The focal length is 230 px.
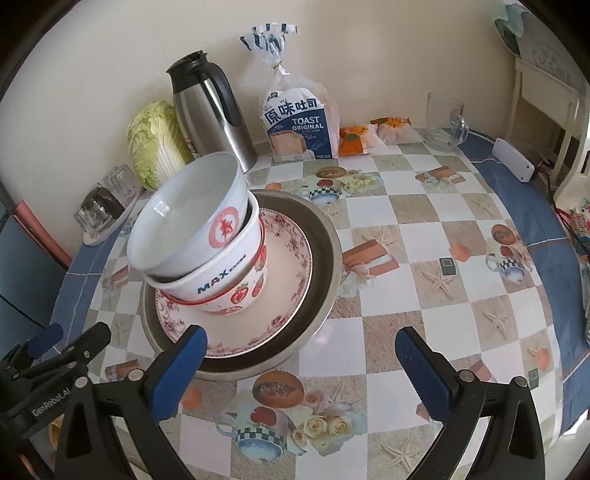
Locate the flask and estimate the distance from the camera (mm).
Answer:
(210,110), 317 mm

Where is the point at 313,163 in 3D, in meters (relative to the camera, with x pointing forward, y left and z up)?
(0.403, -0.028, 0.184)

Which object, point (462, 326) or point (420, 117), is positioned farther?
point (420, 117)

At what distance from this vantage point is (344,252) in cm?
27.9

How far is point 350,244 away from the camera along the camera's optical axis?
28.3 centimetres

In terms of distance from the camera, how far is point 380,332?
214 millimetres

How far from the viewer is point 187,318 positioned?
22.1 cm

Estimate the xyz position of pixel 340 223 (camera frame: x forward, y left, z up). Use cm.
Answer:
(30.6, -5.7, 5.1)

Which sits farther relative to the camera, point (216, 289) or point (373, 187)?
point (373, 187)

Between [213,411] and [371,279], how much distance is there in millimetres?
233

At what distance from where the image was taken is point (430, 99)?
1.046ft

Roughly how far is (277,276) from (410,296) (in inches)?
5.93

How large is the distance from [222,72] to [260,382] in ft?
1.402

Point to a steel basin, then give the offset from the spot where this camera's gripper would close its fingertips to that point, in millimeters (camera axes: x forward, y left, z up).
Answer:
[325, 258], offset (88, -24, 38)

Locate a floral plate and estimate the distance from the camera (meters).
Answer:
[284,258], 0.250 meters

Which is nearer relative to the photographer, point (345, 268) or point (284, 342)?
point (284, 342)

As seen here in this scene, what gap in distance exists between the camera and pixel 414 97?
0.385 m

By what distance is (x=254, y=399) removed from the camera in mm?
197

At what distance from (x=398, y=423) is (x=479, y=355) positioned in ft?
0.373

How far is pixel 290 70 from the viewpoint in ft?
1.190
